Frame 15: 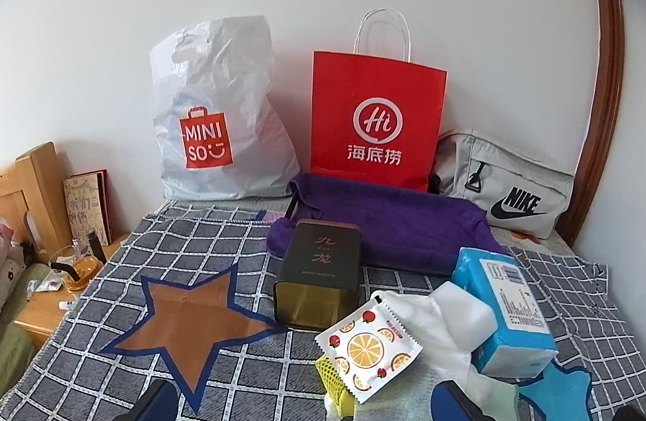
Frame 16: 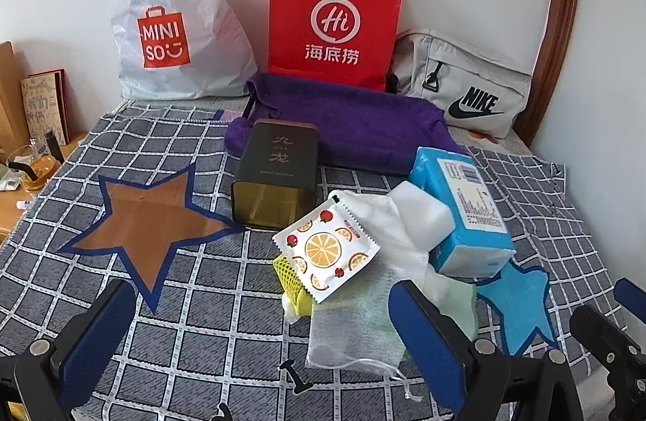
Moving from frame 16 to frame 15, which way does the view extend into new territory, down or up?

up

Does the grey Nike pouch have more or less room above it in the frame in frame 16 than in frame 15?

less

